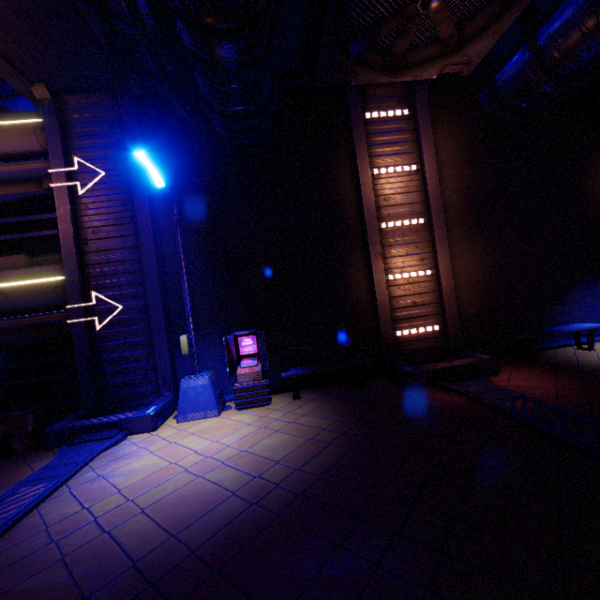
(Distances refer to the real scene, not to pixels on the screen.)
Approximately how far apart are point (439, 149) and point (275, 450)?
10.1m

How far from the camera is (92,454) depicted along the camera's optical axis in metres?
6.09

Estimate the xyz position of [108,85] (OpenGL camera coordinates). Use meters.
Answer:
(-5.38, 6.01, -8.41)

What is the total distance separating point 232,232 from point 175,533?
24.4ft

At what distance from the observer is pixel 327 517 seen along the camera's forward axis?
353 cm

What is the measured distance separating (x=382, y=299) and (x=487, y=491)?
5969mm

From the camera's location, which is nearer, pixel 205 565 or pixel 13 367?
pixel 205 565

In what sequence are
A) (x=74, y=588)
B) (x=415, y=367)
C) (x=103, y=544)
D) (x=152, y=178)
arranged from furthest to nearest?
1. (x=415, y=367)
2. (x=152, y=178)
3. (x=103, y=544)
4. (x=74, y=588)

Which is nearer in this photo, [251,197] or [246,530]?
[246,530]

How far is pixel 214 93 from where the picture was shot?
677cm

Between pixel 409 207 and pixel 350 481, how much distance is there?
8056 millimetres

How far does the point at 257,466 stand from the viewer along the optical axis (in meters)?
4.89

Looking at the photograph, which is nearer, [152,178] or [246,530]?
[246,530]

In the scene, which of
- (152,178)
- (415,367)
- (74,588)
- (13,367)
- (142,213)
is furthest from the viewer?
(13,367)

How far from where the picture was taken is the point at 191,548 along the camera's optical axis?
333 centimetres

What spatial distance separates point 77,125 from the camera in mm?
8680

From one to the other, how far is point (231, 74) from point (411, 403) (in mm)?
7821

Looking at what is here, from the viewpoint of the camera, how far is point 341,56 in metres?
7.19

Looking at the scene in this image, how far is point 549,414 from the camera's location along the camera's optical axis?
16.7ft

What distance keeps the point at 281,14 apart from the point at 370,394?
9.38m

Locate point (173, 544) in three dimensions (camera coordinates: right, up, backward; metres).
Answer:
(-1.45, -2.80, -3.44)

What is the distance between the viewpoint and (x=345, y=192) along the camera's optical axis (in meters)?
9.48

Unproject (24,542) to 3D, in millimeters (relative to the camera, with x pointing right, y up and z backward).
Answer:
(-3506, -3088, -3822)
